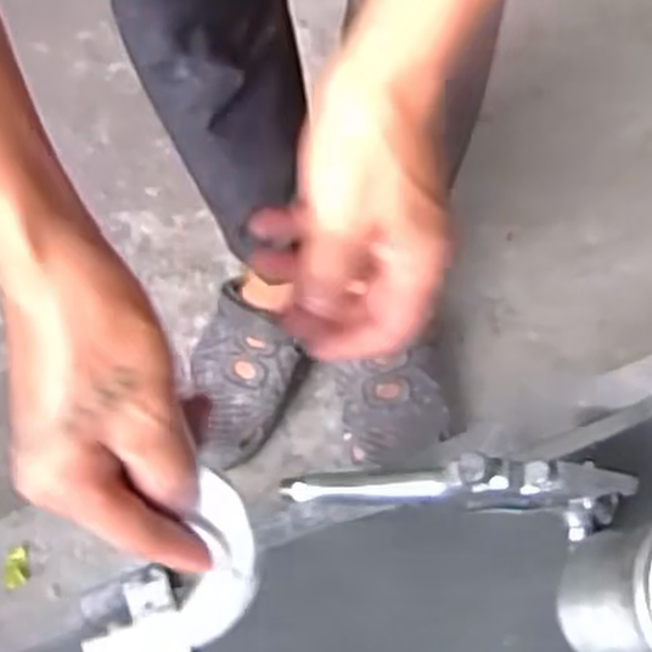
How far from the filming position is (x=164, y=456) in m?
0.380

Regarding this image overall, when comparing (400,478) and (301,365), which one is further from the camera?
(301,365)

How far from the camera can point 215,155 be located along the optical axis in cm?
75.7

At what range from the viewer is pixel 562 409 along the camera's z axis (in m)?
0.912

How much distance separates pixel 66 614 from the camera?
870mm

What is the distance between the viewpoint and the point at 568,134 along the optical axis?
1162mm

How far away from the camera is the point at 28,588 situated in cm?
88.2

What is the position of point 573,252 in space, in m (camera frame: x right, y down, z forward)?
(0.264, -0.077, 1.053)

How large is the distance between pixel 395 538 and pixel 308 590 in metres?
0.057

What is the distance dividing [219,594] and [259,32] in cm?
41.5

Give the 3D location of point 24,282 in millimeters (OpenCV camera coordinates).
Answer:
(-109, -15, 354)

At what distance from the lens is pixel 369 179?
1.351 ft

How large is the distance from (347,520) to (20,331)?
0.792 ft

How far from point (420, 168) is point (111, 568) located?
0.614 m

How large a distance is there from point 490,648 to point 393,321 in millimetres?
192

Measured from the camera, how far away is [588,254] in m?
1.048

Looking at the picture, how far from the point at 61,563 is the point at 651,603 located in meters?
0.639

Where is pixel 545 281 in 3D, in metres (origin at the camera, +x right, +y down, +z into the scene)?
(0.229, -0.045, 1.024)

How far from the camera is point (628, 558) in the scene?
1.347ft

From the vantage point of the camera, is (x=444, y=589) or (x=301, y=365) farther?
(x=301, y=365)
